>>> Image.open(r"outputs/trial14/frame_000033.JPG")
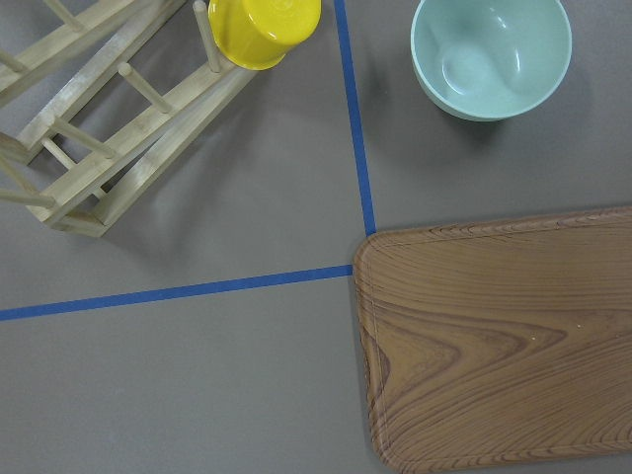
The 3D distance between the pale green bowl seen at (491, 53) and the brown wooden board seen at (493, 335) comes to 26.4 cm.
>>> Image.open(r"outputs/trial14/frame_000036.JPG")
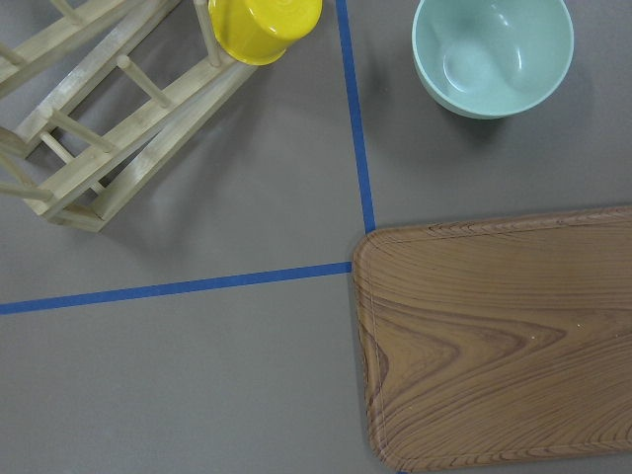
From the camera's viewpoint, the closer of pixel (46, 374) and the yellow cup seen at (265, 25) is the yellow cup seen at (265, 25).
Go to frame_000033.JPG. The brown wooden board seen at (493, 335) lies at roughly 41.2 cm from the camera.
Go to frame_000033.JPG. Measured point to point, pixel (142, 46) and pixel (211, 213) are 18.1 cm apart.
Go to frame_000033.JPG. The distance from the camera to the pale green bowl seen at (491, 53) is 43.6 cm.
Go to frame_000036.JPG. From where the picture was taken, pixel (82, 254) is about 43.5 cm away.
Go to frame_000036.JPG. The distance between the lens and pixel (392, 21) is 44.5 cm.
